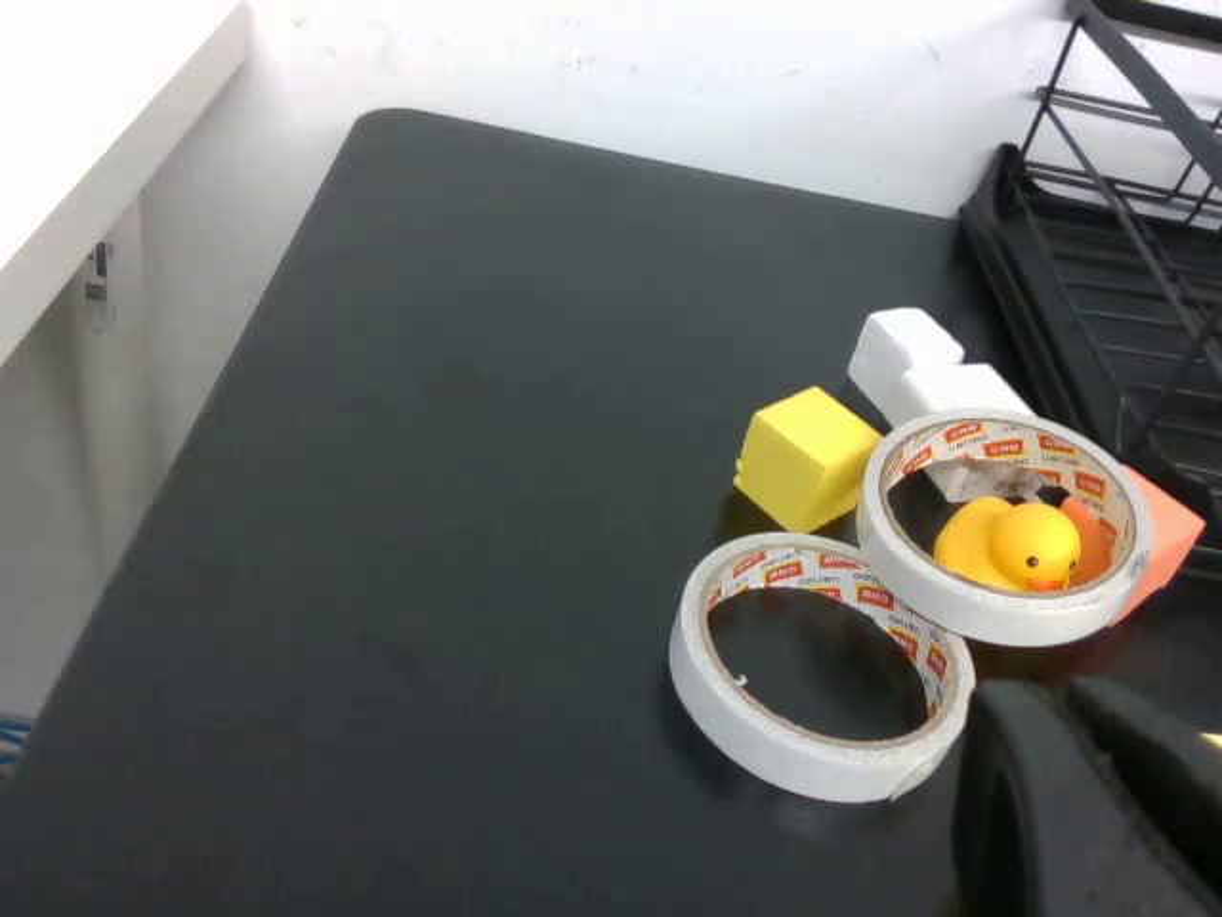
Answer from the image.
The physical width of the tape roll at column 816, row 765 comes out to 9.2 centimeters.
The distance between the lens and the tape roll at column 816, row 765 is 32.8 centimeters.
